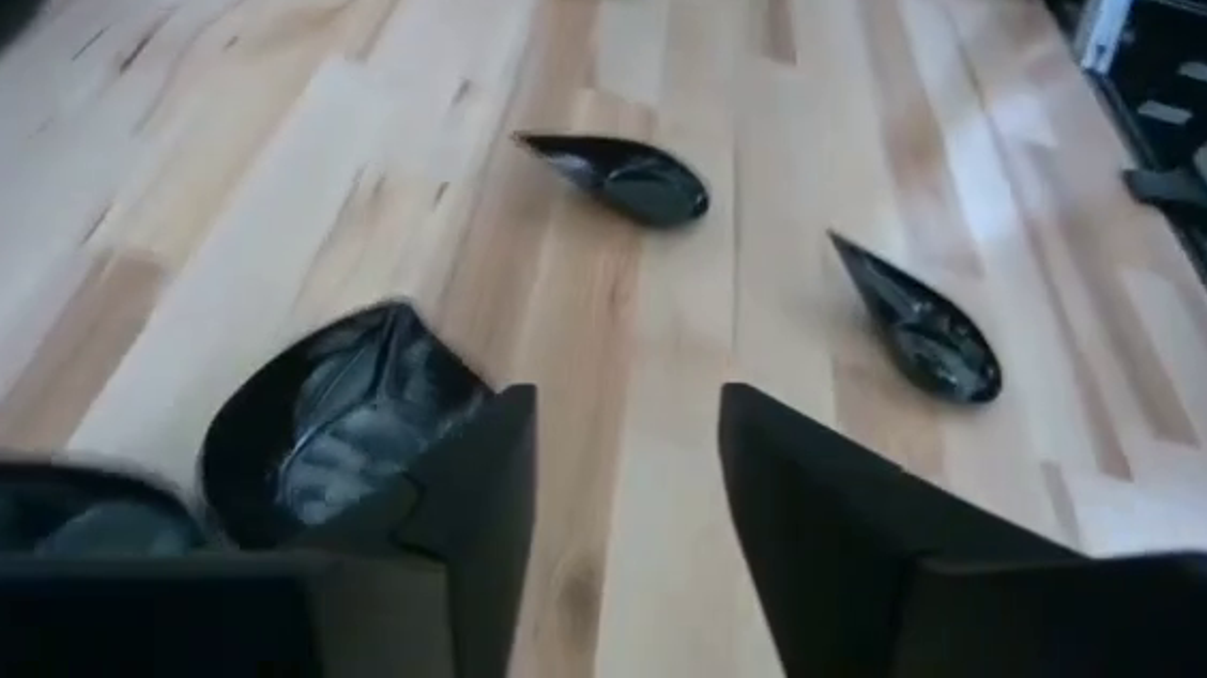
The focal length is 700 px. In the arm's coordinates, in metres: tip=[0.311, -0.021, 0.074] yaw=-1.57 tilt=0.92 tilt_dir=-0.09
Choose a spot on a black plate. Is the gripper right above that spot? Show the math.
Black plate: at (942, 356)
Where the gripper would land: (554, 583)
Gap right in the image ≈ 0.171 m
Gap up in the image ≈ 0.098 m
Image right, in the arm's axes = (cos(yaw), sin(yaw)) = (cos(-1.57), sin(-1.57)) = (0.001, -1.000)
Image up, in the arm's axes = (-sin(yaw), cos(yaw)) = (1.000, 0.001)
Move = gap right · image right + gap up · image up = 0.171 · (0.001, -1.000) + 0.098 · (1.000, 0.001) = (0.098, -0.171) m
New position = tip + move = (0.311, -0.021) + (0.098, -0.171) = (0.409, -0.192) m
Distance to move = √(0.098² + (-0.171)²) = 0.197 m
Lined up (within 0.02 m)? 0.197 ≥ 0.02, so no
